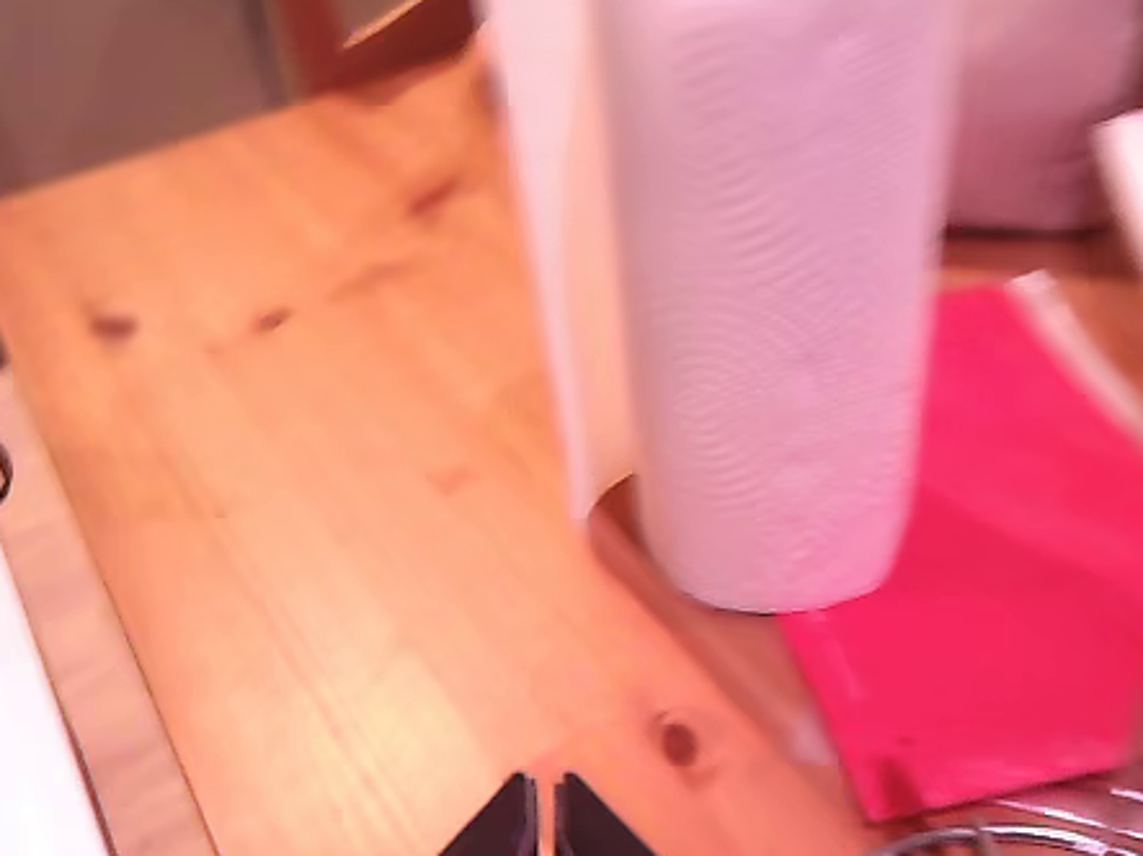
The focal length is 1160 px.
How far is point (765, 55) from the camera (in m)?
0.275
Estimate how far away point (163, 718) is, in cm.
40.0
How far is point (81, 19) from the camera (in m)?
1.355
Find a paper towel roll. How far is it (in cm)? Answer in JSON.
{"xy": [775, 70], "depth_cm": 27.7}
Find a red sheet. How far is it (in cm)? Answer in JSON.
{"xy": [986, 674], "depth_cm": 36.7}
